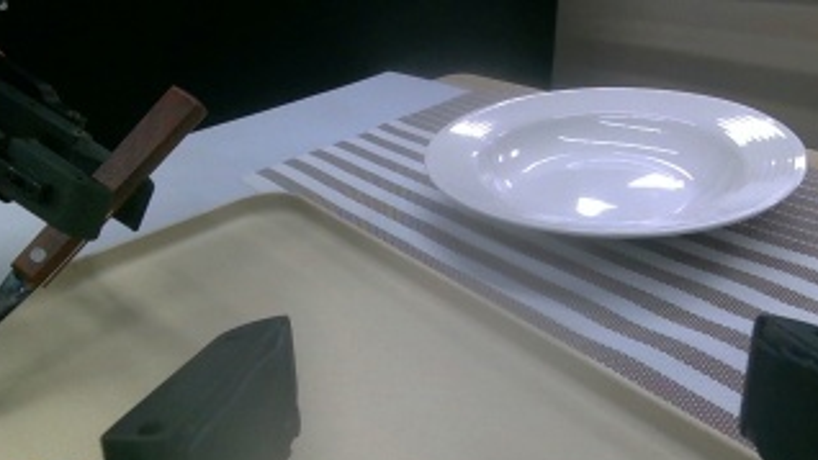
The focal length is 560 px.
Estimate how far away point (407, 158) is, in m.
0.415
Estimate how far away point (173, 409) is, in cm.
6.5
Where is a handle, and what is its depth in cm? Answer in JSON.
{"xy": [176, 111], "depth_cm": 21.8}
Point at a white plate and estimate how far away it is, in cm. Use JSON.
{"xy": [598, 160], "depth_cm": 37.4}
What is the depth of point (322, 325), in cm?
25.9
